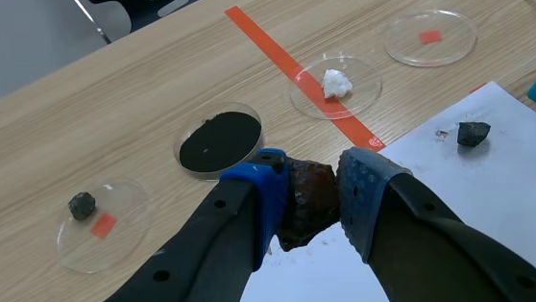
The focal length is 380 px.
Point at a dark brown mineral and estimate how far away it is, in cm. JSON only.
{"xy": [306, 210], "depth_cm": 14.3}
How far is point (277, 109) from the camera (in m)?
0.38
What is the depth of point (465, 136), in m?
0.30
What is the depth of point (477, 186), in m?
0.29
